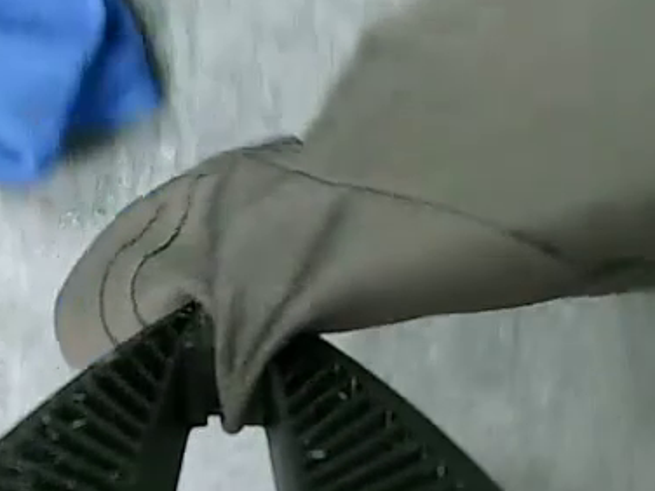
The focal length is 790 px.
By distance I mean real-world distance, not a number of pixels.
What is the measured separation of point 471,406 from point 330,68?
0.406 ft

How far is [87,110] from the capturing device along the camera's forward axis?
0.261m

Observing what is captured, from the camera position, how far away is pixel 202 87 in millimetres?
275

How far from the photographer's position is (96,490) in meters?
0.089

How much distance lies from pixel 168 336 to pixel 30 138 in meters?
0.153

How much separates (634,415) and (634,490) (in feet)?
0.079

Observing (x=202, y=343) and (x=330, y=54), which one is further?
(x=330, y=54)

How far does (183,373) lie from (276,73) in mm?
173

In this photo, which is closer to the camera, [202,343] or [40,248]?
[202,343]

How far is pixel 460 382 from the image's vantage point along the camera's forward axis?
0.275 metres

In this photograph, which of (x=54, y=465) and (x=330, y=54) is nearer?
(x=54, y=465)

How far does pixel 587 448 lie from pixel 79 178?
0.196 m

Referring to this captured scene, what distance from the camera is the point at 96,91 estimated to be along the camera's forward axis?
0.256 meters

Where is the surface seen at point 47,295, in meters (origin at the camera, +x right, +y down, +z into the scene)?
(-0.103, 0.018, 0.286)

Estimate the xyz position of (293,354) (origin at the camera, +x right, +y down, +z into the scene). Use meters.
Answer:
(-0.005, 0.016, 0.120)

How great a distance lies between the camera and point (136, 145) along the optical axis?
279mm

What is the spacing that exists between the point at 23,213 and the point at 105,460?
213 mm

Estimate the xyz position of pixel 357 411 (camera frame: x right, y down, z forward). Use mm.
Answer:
(4, 21, 105)

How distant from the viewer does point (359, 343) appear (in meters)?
0.276

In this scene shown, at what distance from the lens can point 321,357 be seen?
0.118m

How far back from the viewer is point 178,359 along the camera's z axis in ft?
0.377
